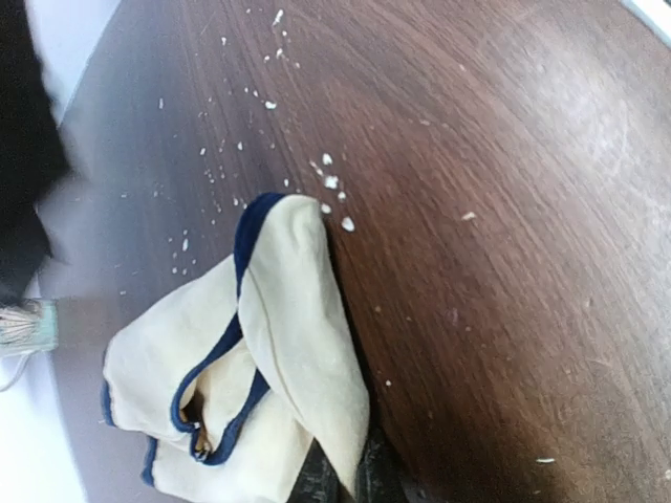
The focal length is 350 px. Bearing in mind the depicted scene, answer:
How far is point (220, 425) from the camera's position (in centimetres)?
11.9

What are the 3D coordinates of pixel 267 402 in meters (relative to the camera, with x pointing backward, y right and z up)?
(-0.106, -0.025, -0.045)

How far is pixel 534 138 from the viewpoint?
0.242 feet

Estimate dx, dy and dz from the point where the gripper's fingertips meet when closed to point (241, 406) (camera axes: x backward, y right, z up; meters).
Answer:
(-0.020, -0.037, 0.003)

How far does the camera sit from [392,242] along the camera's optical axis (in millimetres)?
95

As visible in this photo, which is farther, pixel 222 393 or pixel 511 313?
pixel 222 393

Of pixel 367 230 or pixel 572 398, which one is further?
pixel 367 230

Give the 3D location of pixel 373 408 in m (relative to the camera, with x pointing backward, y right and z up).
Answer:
(-0.096, 0.008, -0.042)

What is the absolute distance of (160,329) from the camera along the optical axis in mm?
133

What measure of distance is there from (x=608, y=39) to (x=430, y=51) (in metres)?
0.051

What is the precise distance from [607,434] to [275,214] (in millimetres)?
101

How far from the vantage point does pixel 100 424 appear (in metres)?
0.253

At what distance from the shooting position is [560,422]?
0.067 metres

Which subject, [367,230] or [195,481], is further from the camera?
[195,481]

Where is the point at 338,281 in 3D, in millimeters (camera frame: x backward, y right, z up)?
(-104, -2, -6)

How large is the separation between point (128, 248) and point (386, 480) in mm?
207

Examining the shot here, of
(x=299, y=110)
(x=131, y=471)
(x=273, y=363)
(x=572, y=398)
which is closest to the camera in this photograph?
(x=572, y=398)

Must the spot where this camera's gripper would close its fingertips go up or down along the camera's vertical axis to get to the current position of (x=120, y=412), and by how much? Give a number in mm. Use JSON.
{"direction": "down", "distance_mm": 29}

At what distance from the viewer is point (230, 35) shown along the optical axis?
0.487 feet

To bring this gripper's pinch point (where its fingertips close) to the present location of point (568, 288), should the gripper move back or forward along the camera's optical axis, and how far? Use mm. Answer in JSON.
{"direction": "back", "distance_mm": 24}

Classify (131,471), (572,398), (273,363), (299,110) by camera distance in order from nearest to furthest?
(572,398), (273,363), (299,110), (131,471)

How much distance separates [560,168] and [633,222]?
0.022 m

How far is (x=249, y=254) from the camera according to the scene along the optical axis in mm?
92

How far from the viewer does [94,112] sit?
29.6 cm

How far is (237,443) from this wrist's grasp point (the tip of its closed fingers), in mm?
48

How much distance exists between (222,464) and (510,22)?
0.182m

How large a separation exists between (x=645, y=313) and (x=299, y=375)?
3.29 inches
